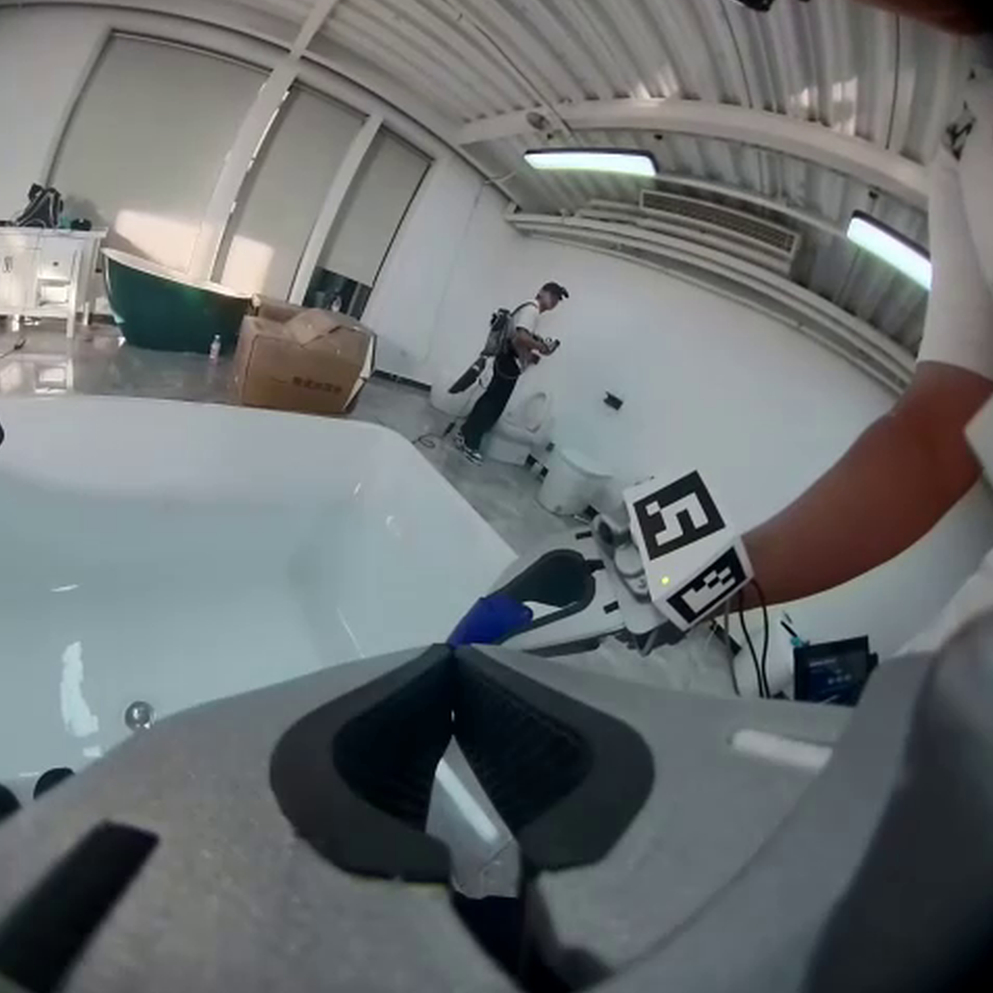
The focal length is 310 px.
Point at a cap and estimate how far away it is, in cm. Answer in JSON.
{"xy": [488, 621], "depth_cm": 23.1}
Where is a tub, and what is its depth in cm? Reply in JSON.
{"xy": [202, 527], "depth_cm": 68.3}
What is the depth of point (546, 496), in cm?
276.5
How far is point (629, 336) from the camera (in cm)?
280.8
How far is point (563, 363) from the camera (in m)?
3.335
